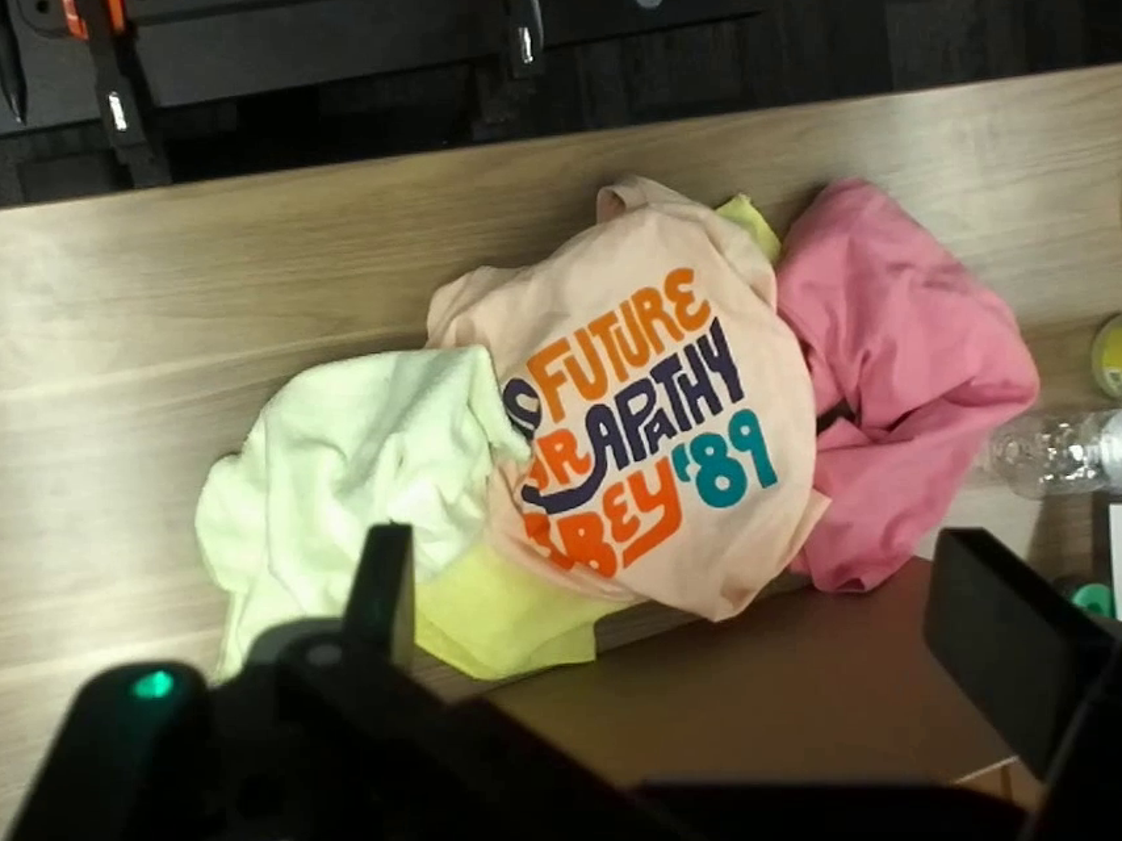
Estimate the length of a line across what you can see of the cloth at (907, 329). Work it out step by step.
Physical span ≈ 24.6 cm
Endpoints: (901, 209), (919, 538)
Span in pixels = sqrt((919 - 901)^2 + (538 - 209)^2) = 329 px
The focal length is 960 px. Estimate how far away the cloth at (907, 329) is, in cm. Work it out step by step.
Distance from the camera = focal length * physical span / span in pixels = 960 * 24.6 / 329 = 71.8 cm
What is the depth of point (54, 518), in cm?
60.1
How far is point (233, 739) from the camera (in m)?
0.108
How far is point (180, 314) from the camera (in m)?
0.605
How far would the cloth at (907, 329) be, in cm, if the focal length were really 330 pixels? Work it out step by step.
Distance from the camera = focal length * physical span / span in pixels = 330 * 24.6 / 329 = 24.7 cm
